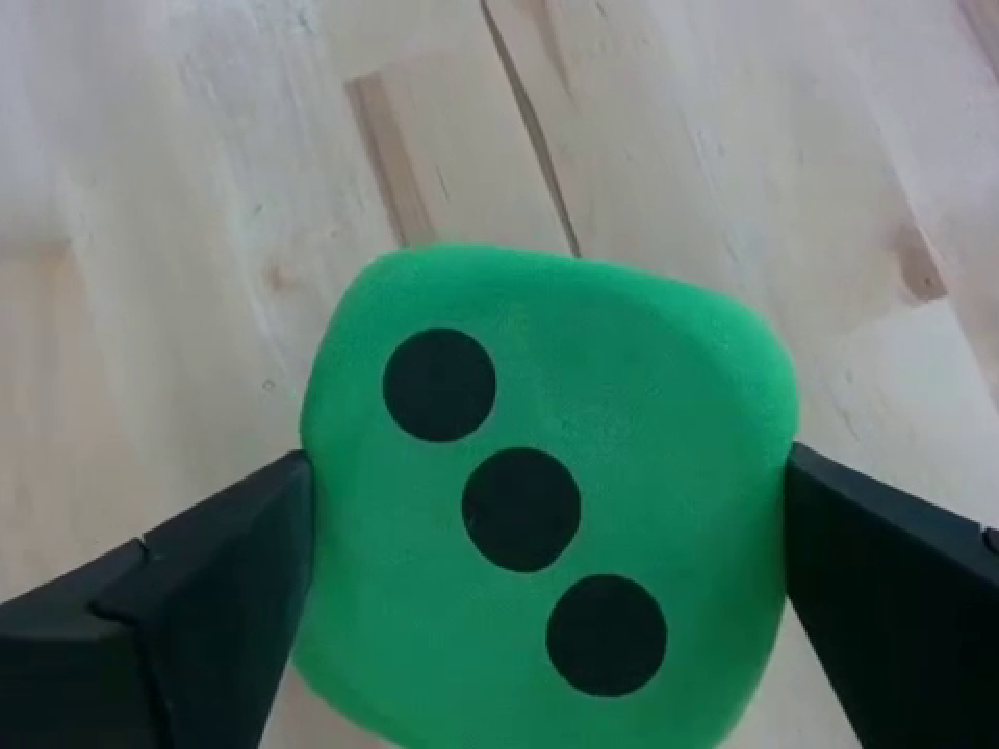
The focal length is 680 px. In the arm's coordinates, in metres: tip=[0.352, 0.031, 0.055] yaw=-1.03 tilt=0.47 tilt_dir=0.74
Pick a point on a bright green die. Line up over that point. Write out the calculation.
Bright green die: at (548, 417)
Spot straight below the gripper: (557, 486)
Offset right in the image: about -0.001 m
Offset up in the image: about 0.011 m
Image right, in the arm's axes = (cos(yaw), sin(yaw)) = (cos(-1.03), sin(-1.03)) = (0.515, -0.857)
Image up, in the arm's axes = (-sin(yaw), cos(yaw)) = (0.857, 0.515)
Move = offset right * image right + offset up * image up = -0.001 * (0.515, -0.857) + 0.011 * (0.857, 0.515) = (0.009, 0.007) m
Goal = tip + move = (0.352, 0.031) + (0.009, 0.007) = (0.361, 0.038) m
Length of the move = sqrt(0.009^2 + 0.007^2) = 0.011 m
Already lined up (within 0.02 m)? 0.011 < 0.02, so yes
